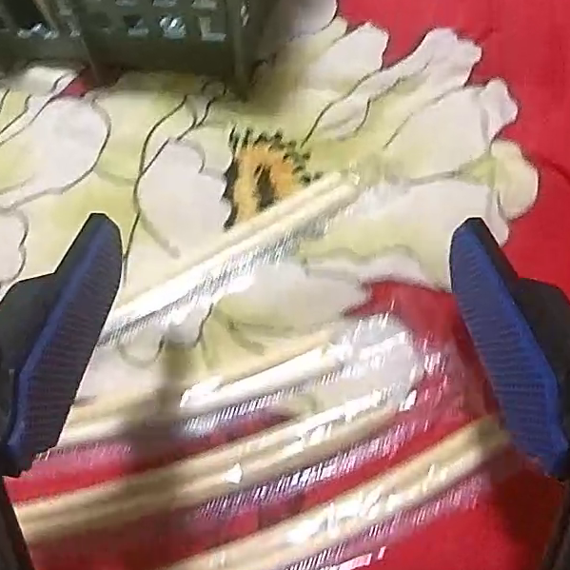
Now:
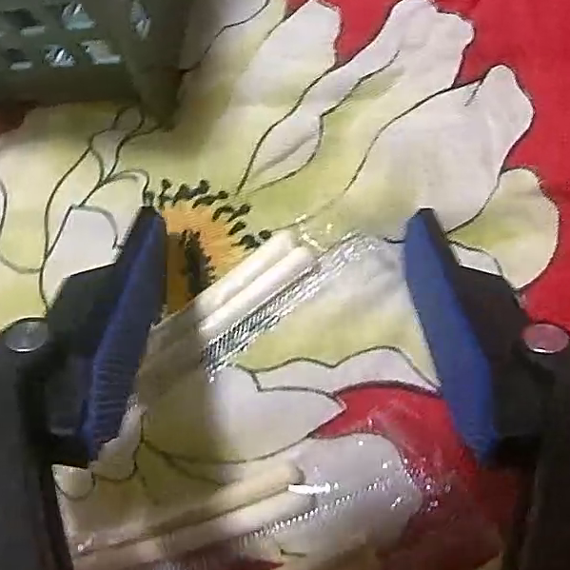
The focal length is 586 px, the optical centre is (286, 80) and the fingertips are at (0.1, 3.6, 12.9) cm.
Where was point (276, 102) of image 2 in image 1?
[335, 88]
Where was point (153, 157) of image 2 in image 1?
[237, 114]
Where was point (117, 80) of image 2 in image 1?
[217, 55]
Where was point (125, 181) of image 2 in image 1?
[214, 127]
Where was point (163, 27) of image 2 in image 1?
[253, 25]
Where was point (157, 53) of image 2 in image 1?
[246, 43]
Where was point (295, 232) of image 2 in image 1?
[342, 174]
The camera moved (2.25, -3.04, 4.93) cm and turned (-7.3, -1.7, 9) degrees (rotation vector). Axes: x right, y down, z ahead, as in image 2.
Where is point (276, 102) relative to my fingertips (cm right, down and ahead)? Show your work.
Same point in image 1: (335, 88)
Lens distortion: small
Without the rotation = (335, 88) rotated by (7.3, 1.7, -9) degrees = (348, 4)
Shift in y = 4 − 102 = -98 px
Pixels from centre = 4 − 80 = -76 px
Depth = (focal length × move down − pixels from centre × move ahead) ÷ shift = (586 × (-3.04) − (-76) × 4.93) ÷ (-98) = (-1781.44 − (-374.68)) ÷ (-98) = -1406.76 ÷ (-98) = 14.4 cm
Right of the camera = (x − centre x) × depth ÷ focal length = (276 − 286) × 14.4 ÷ 586 = -0.2 cm
Down from the camera = (y − centre y) × depth ÷ focal length = (102 − 80) × 14.4 ÷ 586 = 0.5 cm
From the fingertips = (right, down, depth) − fingertips = (-0.2, 0.5, 14.4) − (0.1, 3.6, 12.9) = (-0.3, -3.1, 1.5) cm
Between the fingers? no
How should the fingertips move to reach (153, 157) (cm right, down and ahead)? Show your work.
Same point in image 1: (237, 114)
Lens distortion: small
Without the rotation = (237, 114) rotated by (7.3, 1.7, -9) degrees = (254, 45)
Shift in y = 45 − 157 = -112 px
Pixels from centre = 45 − 80 = -35 px
Depth = (focal length × move down − pixels from centre × move ahead) ÷ shift = (586 × (-3.04) − (-35) × 4.93) ÷ (-112) = (-1781.44 − (-172.55)) ÷ (-112) = -1608.89 ÷ (-112) = 14.4 cm
Right of the camera = (x − centre x) × depth ÷ focal length = (153 − 286) × 14.4 ÷ 586 = -3.3 cm
Down from the camera = (y − centre y) × depth ÷ focal length = (157 − 80) × 14.4 ÷ 586 = 1.9 cm
From the fingertips = (right, down, depth) − fingertips = (-3.3, 1.9, 14.4) − (0.1, 3.6, 12.9) = (-3.4, -1.7, 1.5) cm
Between the fingers? no
